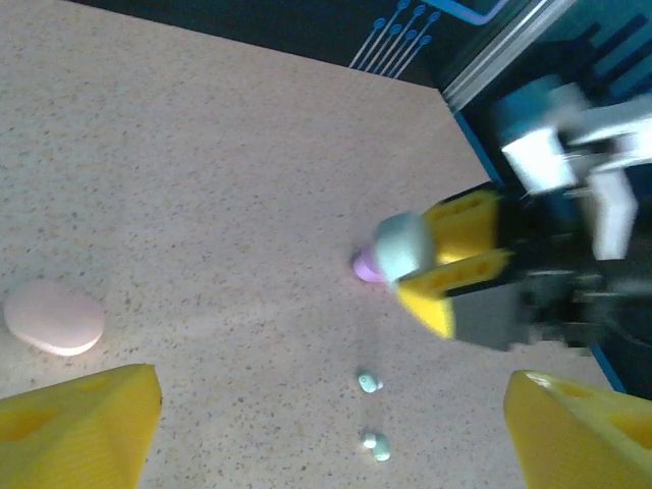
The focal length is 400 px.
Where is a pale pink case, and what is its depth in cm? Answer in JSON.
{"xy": [54, 318], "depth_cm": 25.5}
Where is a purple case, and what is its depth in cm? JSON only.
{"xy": [365, 267], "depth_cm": 42.7}
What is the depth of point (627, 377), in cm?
63.3
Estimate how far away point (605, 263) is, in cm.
18.5
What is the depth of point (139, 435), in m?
0.088
